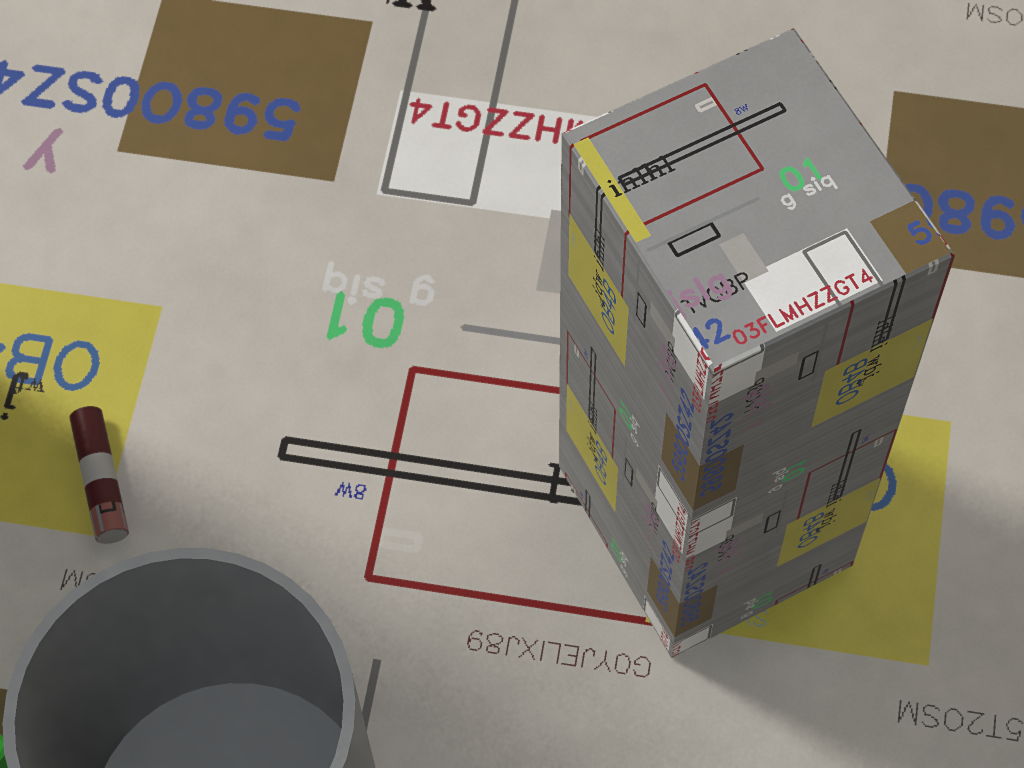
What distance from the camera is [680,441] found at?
1.793 feet

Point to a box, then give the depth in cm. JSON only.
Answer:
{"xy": [736, 333], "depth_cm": 49.8}

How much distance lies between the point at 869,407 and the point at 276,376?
0.223 metres

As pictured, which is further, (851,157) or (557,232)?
(557,232)

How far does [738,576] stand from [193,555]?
159 millimetres

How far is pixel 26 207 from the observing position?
2.433 ft

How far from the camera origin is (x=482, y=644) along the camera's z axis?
2.199ft

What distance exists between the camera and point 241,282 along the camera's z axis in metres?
0.727

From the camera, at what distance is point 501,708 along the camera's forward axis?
2.169ft

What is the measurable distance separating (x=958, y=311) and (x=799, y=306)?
0.762 feet

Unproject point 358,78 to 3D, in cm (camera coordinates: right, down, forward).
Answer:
(-5.3, -10.6, 76.3)

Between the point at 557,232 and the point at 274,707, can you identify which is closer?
the point at 274,707

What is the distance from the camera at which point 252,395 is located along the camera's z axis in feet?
2.326

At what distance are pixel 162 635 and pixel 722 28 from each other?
301mm

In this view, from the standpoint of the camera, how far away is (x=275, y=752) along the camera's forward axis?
65.2 cm

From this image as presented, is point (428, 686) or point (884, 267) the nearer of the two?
point (884, 267)

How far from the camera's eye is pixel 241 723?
2.153 ft

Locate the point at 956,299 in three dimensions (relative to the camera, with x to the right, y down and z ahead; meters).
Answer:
(0.145, -0.028, 0.720)
